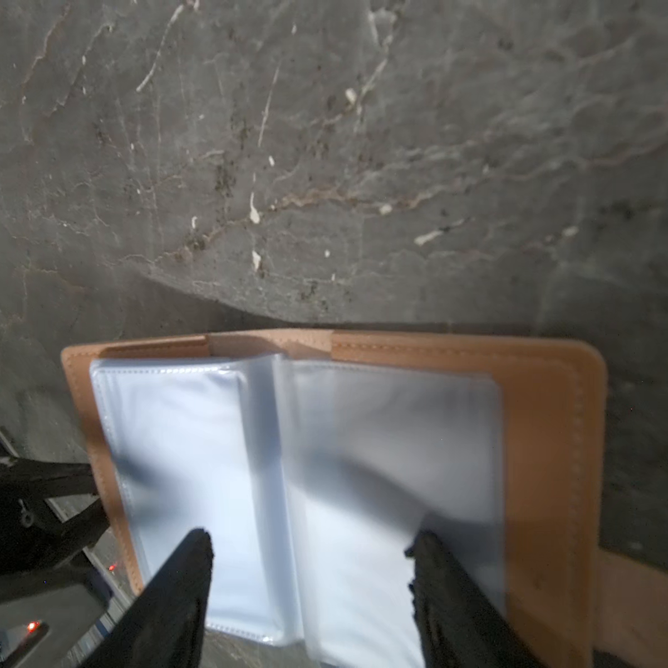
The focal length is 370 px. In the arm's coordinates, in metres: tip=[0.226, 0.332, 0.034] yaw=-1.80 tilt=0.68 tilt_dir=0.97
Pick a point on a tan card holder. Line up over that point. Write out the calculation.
Tan card holder: at (661, 624)
Spot straight below the gripper: (346, 508)
Error right in the image ≈ 0.068 m
Error up in the image ≈ 0.003 m
Image right, in the arm's axes = (cos(yaw), sin(yaw)) = (cos(-1.80), sin(-1.80)) = (-0.227, -0.974)
Image up, in the arm's axes = (-sin(yaw), cos(yaw)) = (0.974, -0.227)
Move = error right × image right + error up × image up = 0.068 × (-0.227, -0.974) + 0.003 × (0.974, -0.227) = (-0.013, -0.067) m
Target = tip + move = (0.226, 0.332) + (-0.013, -0.067) = (0.213, 0.265) m
Length of the move = √((-0.013)² + (-0.067)²) = 0.068 m
Lined up to begin with (within 0.02 m)? 0.068 ≥ 0.02, so no
